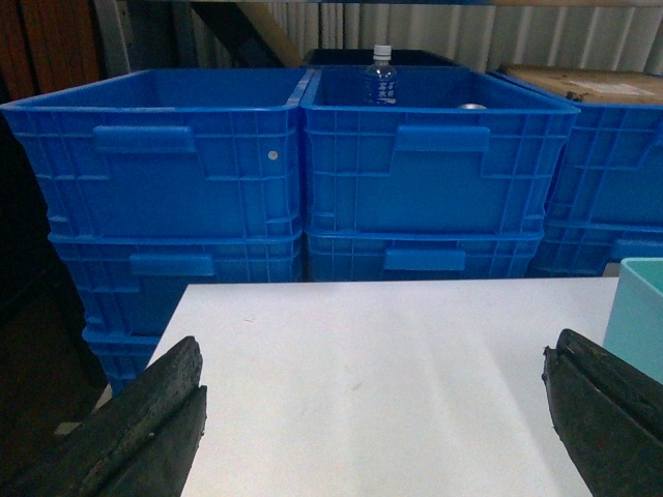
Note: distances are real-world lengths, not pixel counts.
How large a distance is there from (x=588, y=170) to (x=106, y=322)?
2.248ft

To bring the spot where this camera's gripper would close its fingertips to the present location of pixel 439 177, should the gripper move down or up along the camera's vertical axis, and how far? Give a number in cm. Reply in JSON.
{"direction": "up", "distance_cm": 12.0}

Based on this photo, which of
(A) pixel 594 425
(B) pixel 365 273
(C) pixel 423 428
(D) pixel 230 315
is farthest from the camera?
(B) pixel 365 273

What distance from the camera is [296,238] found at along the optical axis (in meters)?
0.535

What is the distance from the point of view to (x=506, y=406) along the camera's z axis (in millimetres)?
369

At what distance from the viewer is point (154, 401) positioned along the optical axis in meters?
0.080

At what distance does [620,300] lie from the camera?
0.383m

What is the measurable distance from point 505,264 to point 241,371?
1.220 feet

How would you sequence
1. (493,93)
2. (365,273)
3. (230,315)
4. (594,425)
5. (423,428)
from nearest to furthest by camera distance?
1. (594,425)
2. (423,428)
3. (230,315)
4. (365,273)
5. (493,93)

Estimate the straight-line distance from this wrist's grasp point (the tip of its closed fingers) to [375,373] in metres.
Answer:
0.319

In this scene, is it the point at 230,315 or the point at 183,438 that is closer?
the point at 183,438

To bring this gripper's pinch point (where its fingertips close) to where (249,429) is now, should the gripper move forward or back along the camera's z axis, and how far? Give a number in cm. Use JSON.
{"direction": "forward", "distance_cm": 24.8}

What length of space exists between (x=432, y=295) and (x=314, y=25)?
161.1cm

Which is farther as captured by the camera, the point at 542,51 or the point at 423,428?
the point at 542,51

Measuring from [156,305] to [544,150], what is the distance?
1.742ft

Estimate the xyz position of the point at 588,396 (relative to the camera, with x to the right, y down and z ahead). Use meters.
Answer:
(0.050, 0.028, 0.083)

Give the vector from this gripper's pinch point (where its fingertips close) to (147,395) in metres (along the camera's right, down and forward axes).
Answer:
(-0.045, 0.003, -0.021)

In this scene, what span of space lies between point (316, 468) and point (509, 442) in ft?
0.514

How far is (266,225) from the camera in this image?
20.00 inches

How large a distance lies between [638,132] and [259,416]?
1.802ft

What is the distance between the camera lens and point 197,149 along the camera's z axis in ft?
1.488

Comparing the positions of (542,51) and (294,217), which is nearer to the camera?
(294,217)

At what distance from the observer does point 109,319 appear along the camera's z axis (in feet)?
1.908

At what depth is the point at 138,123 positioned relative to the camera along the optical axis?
44.2 cm

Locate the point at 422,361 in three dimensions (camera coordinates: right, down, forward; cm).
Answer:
(8.4, 10.4, 41.8)

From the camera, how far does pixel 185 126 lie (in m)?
0.443

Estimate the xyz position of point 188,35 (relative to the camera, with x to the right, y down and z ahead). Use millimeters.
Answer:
(-389, -578, 1080)
